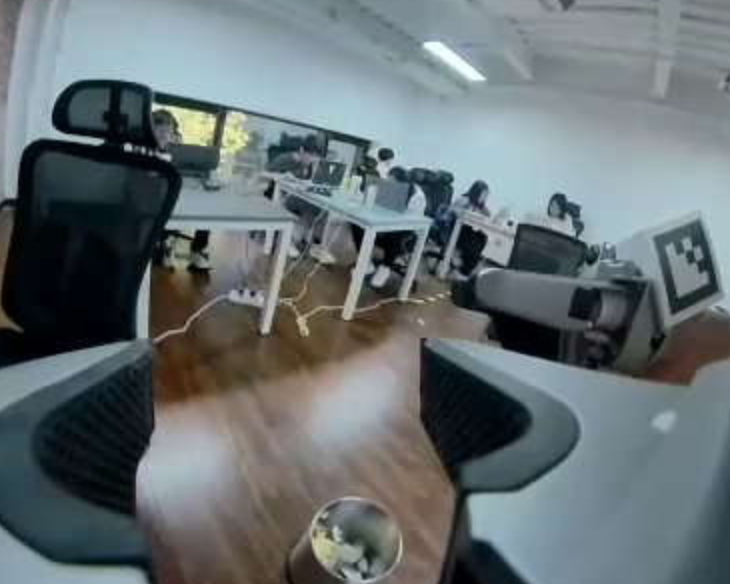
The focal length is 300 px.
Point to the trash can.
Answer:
[345, 549]

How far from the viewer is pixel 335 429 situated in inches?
54.37

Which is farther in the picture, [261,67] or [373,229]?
[261,67]

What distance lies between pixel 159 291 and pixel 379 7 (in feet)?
12.612

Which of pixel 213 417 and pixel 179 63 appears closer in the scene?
pixel 213 417

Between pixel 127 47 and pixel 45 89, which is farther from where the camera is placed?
pixel 127 47

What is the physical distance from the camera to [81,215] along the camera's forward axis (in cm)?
53.5

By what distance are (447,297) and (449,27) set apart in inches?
121.60

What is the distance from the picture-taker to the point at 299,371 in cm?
161.6

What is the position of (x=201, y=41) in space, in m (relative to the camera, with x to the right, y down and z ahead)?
(-1.558, -2.461, 2.003)

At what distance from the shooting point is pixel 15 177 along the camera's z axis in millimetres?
1471

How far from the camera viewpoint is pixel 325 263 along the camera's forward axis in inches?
117.26

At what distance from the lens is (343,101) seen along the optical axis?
3.623m

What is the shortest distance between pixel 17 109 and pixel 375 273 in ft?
12.069

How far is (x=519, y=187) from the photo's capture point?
4007 mm

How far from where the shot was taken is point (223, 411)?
1.232m

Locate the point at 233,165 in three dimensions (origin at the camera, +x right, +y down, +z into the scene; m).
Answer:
(-1.608, -1.532, 3.246)

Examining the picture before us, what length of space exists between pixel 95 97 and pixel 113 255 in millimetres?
447
